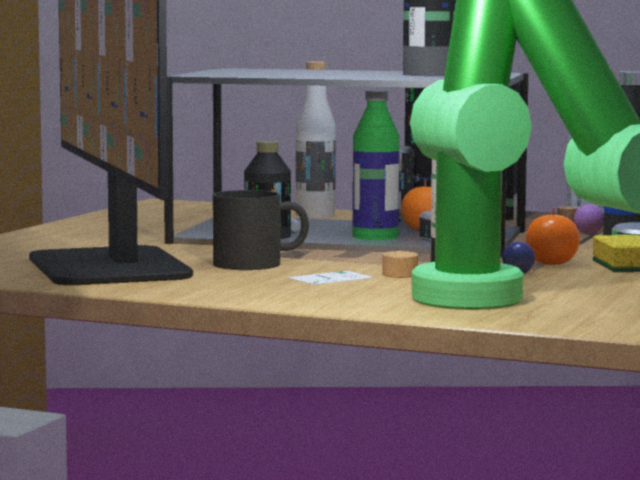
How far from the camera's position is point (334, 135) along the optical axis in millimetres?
2567

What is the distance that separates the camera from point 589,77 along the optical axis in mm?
1825

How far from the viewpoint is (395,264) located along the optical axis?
2050 millimetres

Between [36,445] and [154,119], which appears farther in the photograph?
[36,445]

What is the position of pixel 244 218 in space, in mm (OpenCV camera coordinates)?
(-92, -26, 2091)

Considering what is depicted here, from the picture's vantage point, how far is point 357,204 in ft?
7.54

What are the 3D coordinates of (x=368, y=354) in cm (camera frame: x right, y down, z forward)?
(14.8, 34.9, 522.7)

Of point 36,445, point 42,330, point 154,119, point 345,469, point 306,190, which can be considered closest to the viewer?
point 154,119

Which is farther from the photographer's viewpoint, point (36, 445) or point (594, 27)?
point (594, 27)

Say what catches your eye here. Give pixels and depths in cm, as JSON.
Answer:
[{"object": "monitor", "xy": [115, 132], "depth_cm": 201.6}, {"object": "mug", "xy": [251, 229], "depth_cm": 209.4}]

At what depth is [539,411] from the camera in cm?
495.1

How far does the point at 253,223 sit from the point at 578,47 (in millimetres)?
482

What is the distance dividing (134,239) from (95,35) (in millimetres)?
256

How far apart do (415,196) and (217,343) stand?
9.579 ft

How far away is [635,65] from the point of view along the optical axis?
5123mm

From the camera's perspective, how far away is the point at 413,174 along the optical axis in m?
2.51

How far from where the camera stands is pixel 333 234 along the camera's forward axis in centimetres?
234.0

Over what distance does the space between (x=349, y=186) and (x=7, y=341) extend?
1181 mm
